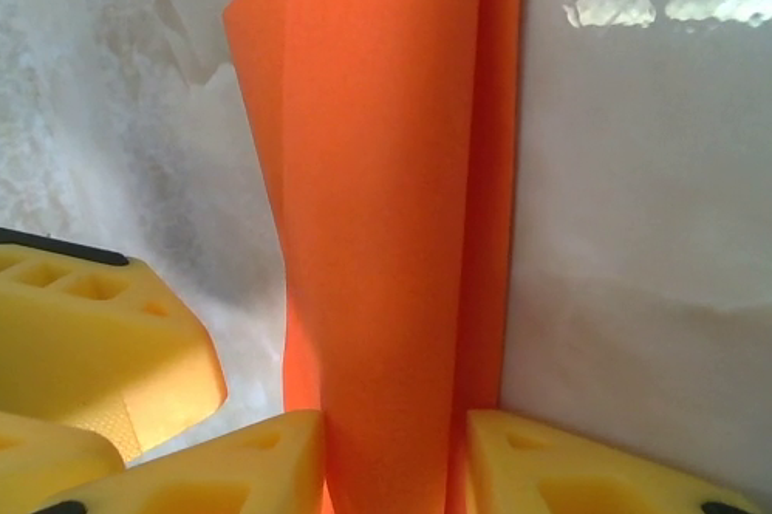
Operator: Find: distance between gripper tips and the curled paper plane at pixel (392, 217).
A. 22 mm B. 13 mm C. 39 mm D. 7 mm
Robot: C.
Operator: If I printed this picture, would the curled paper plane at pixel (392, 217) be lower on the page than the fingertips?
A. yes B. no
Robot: B.
